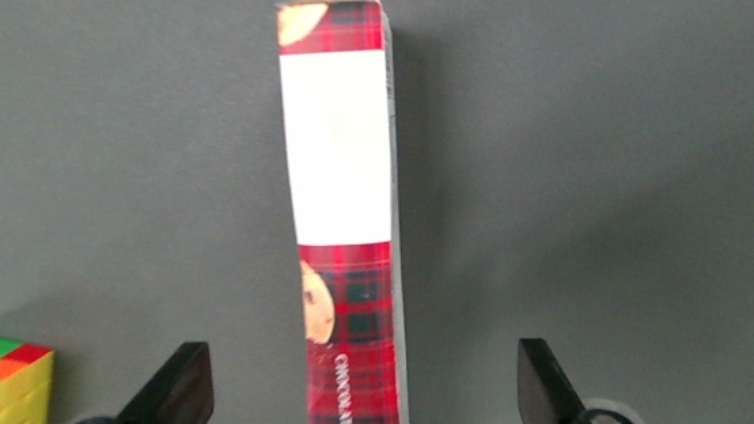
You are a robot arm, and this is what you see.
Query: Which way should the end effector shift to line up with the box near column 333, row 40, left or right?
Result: left
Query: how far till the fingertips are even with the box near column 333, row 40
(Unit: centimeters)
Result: about 4.6 centimeters
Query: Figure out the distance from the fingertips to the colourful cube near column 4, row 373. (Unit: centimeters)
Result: about 23.3 centimeters
